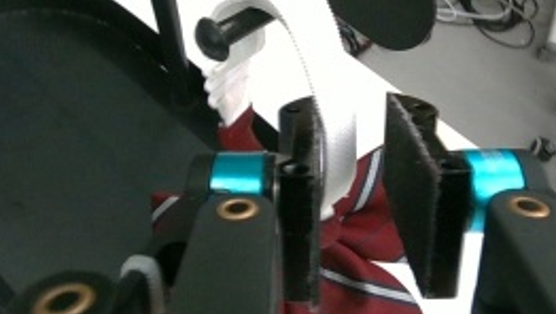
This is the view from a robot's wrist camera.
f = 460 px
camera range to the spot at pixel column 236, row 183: 75 millimetres
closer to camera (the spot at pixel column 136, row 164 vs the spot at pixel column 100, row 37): The spot at pixel column 136, row 164
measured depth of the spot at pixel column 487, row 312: 69 millimetres
